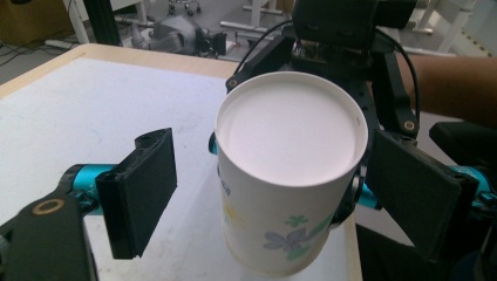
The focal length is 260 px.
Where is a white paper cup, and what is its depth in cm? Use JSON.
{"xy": [292, 127], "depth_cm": 9.6}
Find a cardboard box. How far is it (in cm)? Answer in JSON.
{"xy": [35, 21], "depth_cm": 185.1}
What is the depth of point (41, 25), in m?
1.894
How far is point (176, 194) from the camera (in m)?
0.269
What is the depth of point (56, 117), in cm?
35.6
